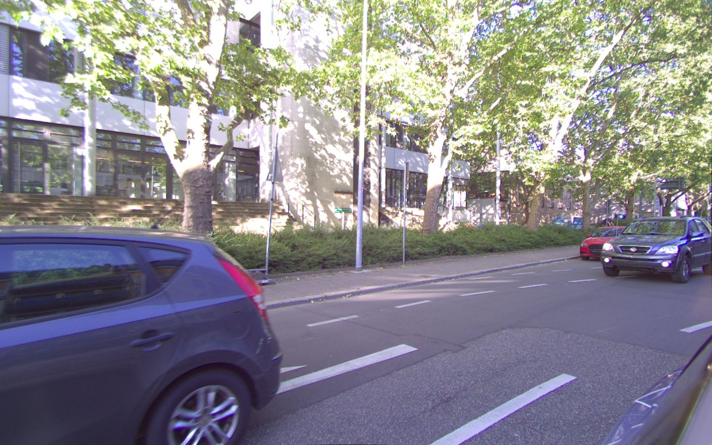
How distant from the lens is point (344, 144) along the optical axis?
20.6 metres

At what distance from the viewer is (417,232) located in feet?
47.4

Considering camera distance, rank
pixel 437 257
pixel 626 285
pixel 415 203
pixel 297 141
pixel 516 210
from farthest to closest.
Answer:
pixel 516 210 → pixel 415 203 → pixel 297 141 → pixel 437 257 → pixel 626 285

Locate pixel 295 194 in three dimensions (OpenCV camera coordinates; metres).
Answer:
(-2.90, -1.19, 19.06)

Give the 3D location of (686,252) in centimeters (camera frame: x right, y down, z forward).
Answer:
(838, 83, 921)

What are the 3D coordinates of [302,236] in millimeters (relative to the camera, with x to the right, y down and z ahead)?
(-1433, 516, 10840)

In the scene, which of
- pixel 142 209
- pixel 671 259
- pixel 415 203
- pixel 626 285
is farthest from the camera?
pixel 415 203

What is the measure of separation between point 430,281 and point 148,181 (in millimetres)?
19301

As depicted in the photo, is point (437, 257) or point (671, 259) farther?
point (437, 257)

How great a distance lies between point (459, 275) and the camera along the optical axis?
10601 millimetres

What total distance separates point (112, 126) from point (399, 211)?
53.3ft

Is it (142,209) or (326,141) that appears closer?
(142,209)

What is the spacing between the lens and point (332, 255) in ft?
34.1

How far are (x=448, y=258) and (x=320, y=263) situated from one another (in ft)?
18.4

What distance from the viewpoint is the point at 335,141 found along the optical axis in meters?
20.3

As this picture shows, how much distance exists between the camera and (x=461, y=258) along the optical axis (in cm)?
1359

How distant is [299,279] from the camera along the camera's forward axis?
8.84 m

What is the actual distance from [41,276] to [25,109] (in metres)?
18.4

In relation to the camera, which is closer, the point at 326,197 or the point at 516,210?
the point at 326,197

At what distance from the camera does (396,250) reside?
11924 millimetres

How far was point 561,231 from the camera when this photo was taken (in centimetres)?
2074

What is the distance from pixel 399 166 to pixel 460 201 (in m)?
9.83

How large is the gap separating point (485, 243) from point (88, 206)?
15.3m
